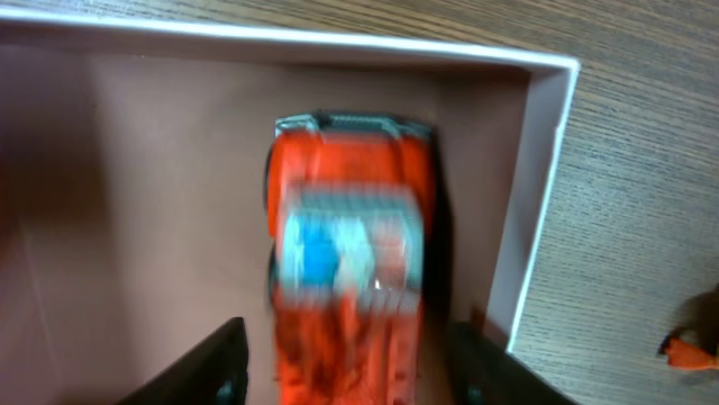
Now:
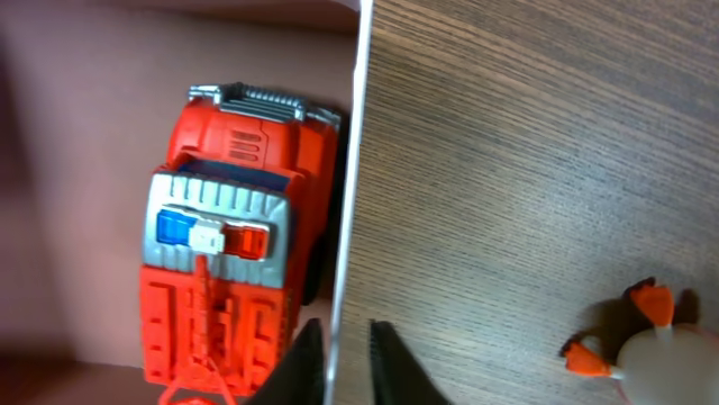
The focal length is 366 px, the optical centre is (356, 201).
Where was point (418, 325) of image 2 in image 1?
[522, 338]
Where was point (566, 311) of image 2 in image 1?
[663, 308]
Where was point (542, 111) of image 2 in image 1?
[631, 123]
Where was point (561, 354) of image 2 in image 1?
[660, 352]
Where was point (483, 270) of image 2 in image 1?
[583, 277]
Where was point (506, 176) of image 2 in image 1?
[601, 186]
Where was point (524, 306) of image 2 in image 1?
[622, 308]
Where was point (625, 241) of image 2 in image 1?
[716, 235]
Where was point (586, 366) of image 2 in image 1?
[691, 360]
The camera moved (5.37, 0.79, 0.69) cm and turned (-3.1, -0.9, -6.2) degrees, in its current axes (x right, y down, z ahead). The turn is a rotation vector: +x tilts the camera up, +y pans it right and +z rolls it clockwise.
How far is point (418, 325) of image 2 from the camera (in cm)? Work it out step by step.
Same point in image 1: (522, 338)
Lens distortion: small
Without the rotation = (522, 338) rotated by (3.1, 0.9, 6.2) degrees = (511, 334)
Shift in x = 511 - 418 = 93 px
Pixels from centre = 511 - 356 = 155 px
Depth = (focal length * move right - pixels from centre * move ahead) / shift = (366 * 5.37 - 155 * 0.69) / 93 = (1965.42 - 106.95) / 93 = 1858.47 / 93 = 20.0 cm
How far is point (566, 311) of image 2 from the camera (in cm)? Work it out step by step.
Same point in image 1: (663, 308)
Lens distortion: small
Without the rotation = (663, 308) rotated by (3.1, 0.9, 6.2) degrees = (655, 321)
Shift in x = 655 - 566 = 89 px
Pixels from centre = 655 - 356 = 299 px
Depth = (focal length * move right - pixels from centre * move ahead) / shift = (366 * 5.37 - 299 * 0.69) / 89 = (1965.42 - 206.31) / 89 = 1759.11 / 89 = 19.8 cm
